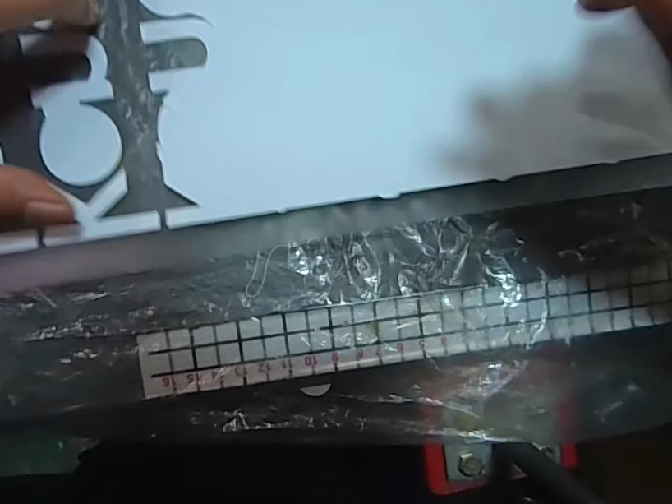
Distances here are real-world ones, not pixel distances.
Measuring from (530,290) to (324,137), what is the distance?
114 millimetres

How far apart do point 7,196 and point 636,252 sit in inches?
9.89

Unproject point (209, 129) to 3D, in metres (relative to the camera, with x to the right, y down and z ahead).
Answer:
(-0.052, -0.050, 0.201)

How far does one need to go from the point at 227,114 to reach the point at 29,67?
80mm

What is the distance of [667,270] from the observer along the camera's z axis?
0.758 ft

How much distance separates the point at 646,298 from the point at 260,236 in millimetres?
181

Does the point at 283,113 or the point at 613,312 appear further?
the point at 613,312

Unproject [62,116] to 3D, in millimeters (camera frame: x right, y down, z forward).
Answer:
(-111, -55, 195)

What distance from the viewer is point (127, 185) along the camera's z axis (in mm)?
195

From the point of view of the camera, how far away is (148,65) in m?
0.20

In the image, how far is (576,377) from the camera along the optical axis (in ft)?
0.80

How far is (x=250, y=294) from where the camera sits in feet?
0.68

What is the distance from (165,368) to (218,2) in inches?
6.09

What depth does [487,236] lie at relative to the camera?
0.22 meters

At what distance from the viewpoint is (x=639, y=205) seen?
0.22 meters

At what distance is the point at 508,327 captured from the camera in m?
0.22

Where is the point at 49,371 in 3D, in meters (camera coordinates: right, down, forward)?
(-0.121, 0.050, 0.198)

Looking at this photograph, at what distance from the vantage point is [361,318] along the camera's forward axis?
0.703 feet

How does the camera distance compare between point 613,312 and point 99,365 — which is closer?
point 99,365

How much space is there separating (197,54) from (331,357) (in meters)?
0.14

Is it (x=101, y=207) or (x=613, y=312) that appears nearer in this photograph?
(x=101, y=207)
